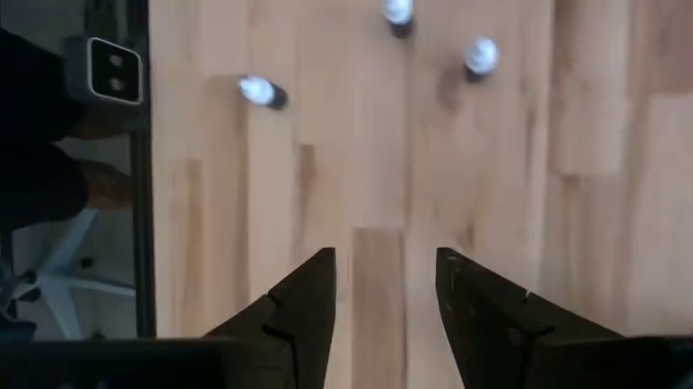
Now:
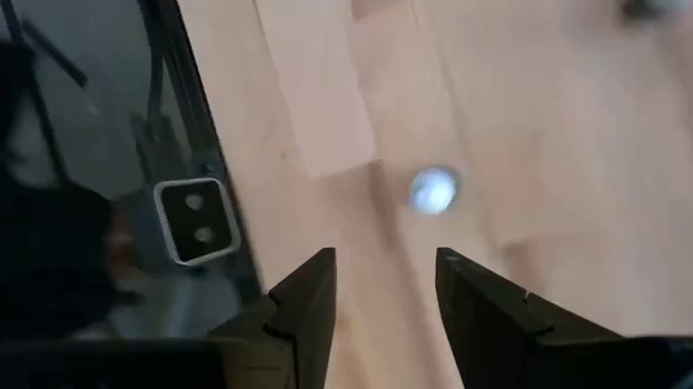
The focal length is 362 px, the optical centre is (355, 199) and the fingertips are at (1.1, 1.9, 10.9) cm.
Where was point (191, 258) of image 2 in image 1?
[103, 94]
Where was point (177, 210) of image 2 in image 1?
[101, 60]
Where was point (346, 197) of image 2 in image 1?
[221, 92]
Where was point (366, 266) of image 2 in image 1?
[221, 141]
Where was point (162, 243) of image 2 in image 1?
[85, 76]
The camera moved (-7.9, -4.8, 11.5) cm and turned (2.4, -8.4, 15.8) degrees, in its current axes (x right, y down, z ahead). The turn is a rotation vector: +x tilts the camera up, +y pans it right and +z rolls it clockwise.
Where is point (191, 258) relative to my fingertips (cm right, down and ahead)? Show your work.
In image 1: (103, 94)
Lens distortion: small
Without the rotation = (103, 94) rotated by (-2.4, 8.4, -15.8) degrees = (161, 177)
Parallax in y = 177 − 258 = -81 px
Pixels from centre = 177 − 199 = -22 px
Depth = (focal length × move down − pixels from centre × move ahead) / parallax = (362 × (-4.8) − (-22) × 11.5) / (-81) = (-1737.6 − (-253)) / (-81) = -1484.6 / (-81) = 18.3 cm
Right of the camera = (x − centre x) × depth / focal length = (191 − 355) × 18.3 / 362 = -8.3 cm
Down from the camera = (y − centre y) × depth / focal length = (258 − 199) × 18.3 / 362 = 3.0 cm
Offset = (right, down, depth) − fingertips = (-8.3, 3.0, 18.3) − (1.1, 1.9, 10.9) = (-9.4, 1.1, 7.4) cm
Between the fingers? no
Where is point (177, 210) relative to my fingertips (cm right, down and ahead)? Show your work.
In image 1: (101, 60)
Lens distortion: small
Without the rotation = (101, 60) rotated by (-2.4, 8.4, -15.8) degrees = (152, 148)
Parallax in y = 148 − 210 = -62 px
Pixels from centre = 148 − 199 = -51 px
Depth = (focal length × move down − pixels from centre × move ahead) / parallax = (362 × (-4.8) − (-51) × 11.5) / (-62) = (-1737.6 − (-586.5)) / (-62) = -1151.1 / (-62) = 18.6 cm
Right of the camera = (x − centre x) × depth / focal length = (177 − 355) × 18.6 / 362 = -9.1 cm
Down from the camera = (y − centre y) × depth / focal length = (210 − 199) × 18.6 / 362 = 0.6 cm
Offset = (right, down, depth) − fingertips = (-9.1, 0.6, 18.6) − (1.1, 1.9, 10.9) = (-10.2, -1.3, 7.7) cm
Between the fingers? no
